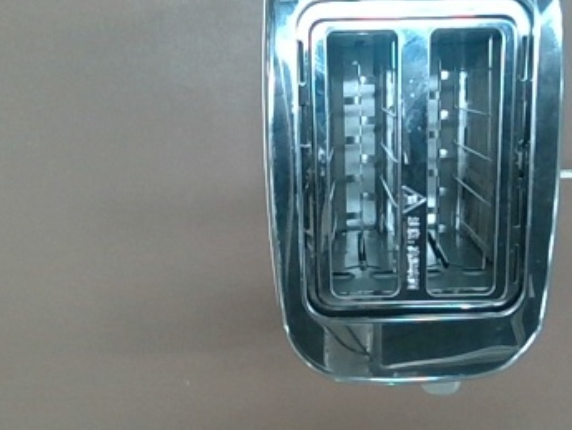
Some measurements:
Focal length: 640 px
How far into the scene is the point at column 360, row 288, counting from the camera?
35.8 cm
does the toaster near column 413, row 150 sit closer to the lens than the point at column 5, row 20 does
yes
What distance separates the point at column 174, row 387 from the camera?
56.7 cm
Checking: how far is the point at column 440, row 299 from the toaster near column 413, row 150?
8.3 cm
